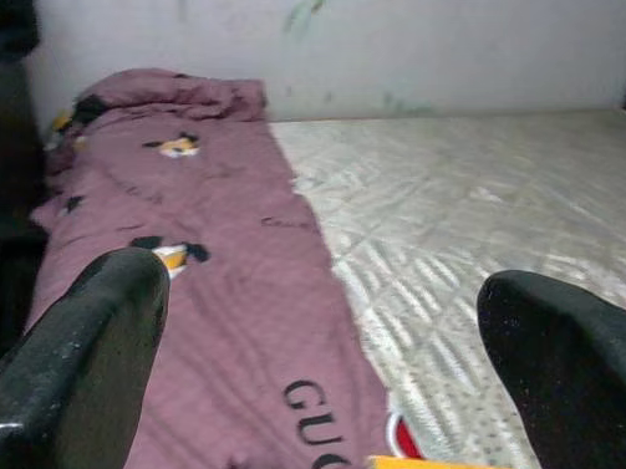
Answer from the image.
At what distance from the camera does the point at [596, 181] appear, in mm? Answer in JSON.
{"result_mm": 1133}

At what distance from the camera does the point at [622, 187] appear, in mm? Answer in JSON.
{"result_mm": 1113}

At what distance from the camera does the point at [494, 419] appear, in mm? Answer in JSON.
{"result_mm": 534}

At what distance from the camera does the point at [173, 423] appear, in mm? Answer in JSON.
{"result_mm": 469}

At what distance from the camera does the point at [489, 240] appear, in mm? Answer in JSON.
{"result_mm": 870}

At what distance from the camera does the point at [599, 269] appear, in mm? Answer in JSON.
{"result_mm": 810}

